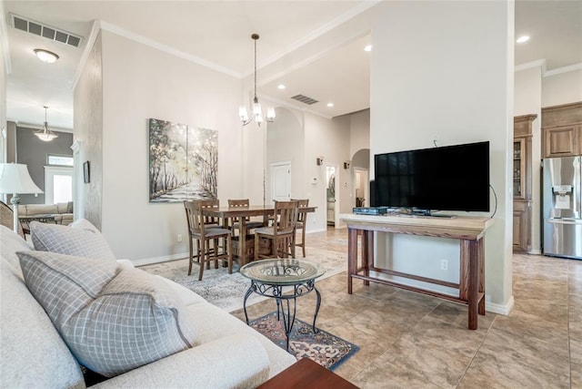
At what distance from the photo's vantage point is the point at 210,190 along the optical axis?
15.8ft

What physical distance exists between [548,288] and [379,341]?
8.06 feet

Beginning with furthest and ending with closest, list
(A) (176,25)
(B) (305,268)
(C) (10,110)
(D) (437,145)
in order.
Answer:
(C) (10,110)
(A) (176,25)
(D) (437,145)
(B) (305,268)

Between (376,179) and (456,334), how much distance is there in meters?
1.65

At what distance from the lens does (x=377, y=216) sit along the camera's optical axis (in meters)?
2.67

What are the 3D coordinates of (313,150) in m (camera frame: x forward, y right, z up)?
(7.21, 0.60, 1.18)

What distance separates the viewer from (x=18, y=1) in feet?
10.8

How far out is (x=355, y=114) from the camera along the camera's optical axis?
8.29m

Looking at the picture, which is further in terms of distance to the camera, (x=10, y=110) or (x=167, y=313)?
(x=10, y=110)

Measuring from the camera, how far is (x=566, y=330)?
208 cm

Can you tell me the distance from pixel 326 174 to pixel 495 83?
17.7 feet

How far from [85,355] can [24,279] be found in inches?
13.1

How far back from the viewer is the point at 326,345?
1854mm

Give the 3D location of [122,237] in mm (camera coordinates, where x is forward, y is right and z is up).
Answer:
(3840, -2432, -616)

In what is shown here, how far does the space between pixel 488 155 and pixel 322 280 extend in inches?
84.5

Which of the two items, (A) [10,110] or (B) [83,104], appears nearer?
(B) [83,104]

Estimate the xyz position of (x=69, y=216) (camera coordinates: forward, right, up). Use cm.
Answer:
(679, -564, -56)

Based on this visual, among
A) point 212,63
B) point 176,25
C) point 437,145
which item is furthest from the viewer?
point 212,63

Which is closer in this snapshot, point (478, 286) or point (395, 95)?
point (478, 286)

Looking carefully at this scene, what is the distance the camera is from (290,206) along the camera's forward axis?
372 centimetres

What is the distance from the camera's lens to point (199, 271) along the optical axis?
3.50 meters

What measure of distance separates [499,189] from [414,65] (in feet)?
5.04

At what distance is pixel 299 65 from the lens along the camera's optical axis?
173 inches
